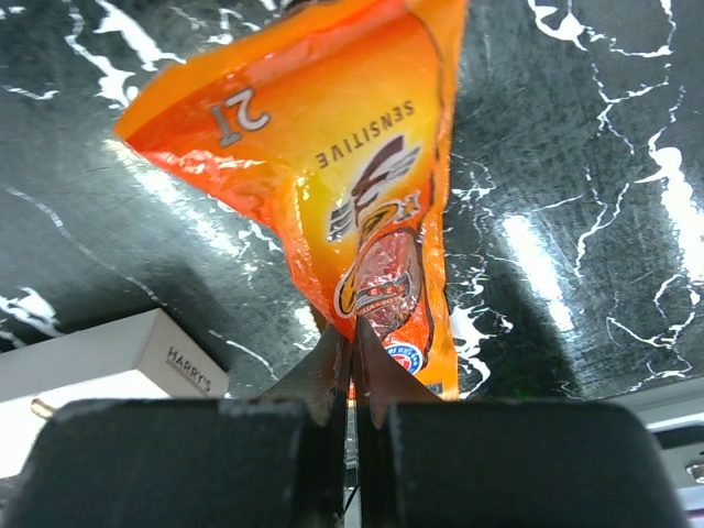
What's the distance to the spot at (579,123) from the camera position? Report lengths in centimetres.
12.4

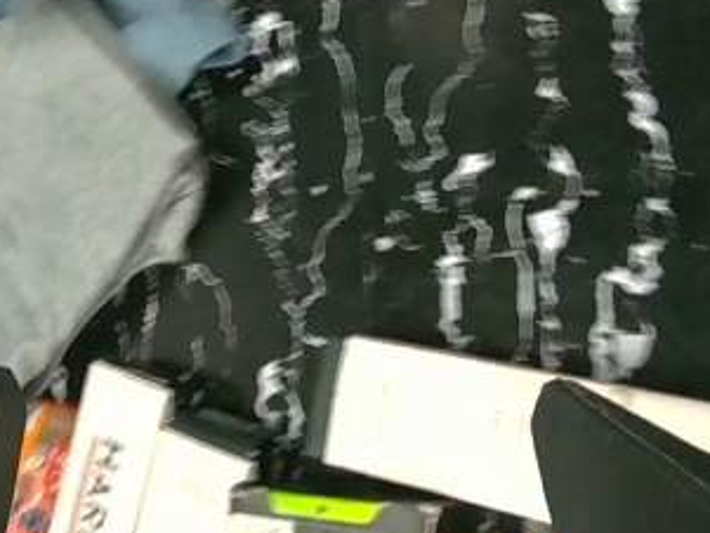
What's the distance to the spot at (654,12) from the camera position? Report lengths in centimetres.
40.0

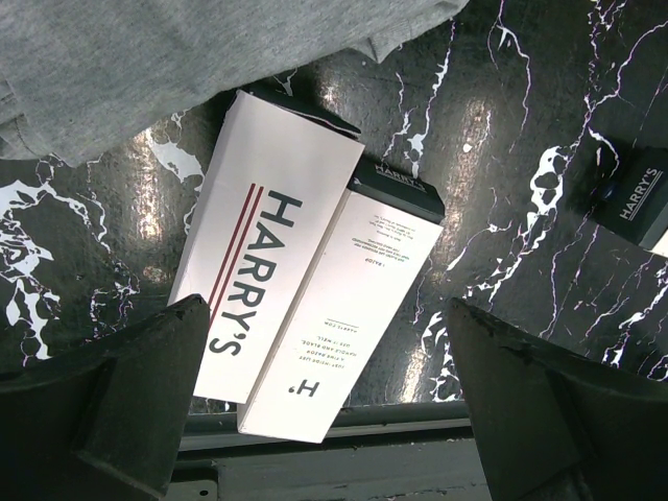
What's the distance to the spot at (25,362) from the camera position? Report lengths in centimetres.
23.5

